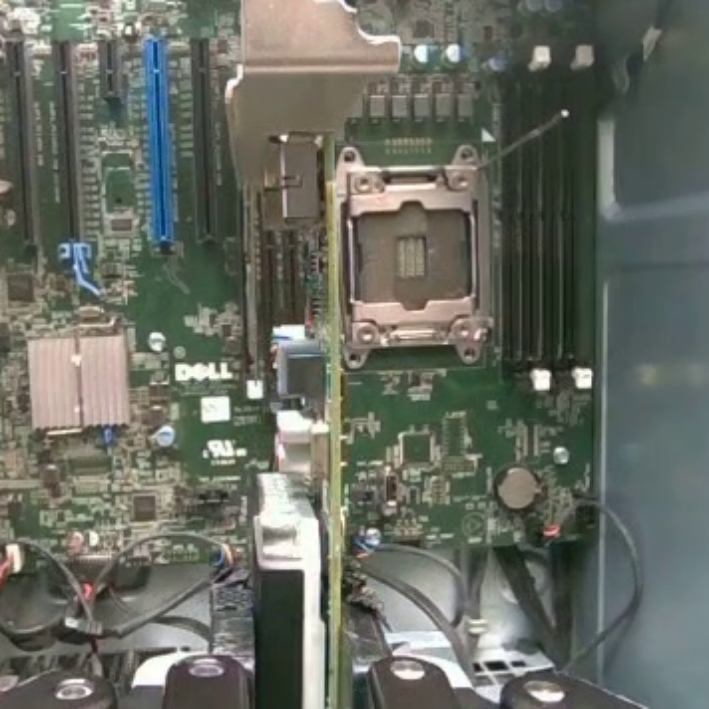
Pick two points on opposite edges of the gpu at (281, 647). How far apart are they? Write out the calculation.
Real size ≈ 1.1 cm
Endpoints: (255, 648), (323, 646)
Apparent size = √((323 - 255)² + (648 - 646)²) = 68 px
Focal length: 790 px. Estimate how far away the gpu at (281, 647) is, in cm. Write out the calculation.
Distance from the camera = focal length × real size / apparent size = 790 × 1.1 / 68 = 12.8 cm
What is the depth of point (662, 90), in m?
0.32
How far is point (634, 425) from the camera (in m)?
0.35
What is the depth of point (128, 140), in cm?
35.7
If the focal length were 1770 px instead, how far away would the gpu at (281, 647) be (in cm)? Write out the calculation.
Distance from the camera = focal length × real size / apparent size = 1770 × 1.1 / 68 = 28.6 cm
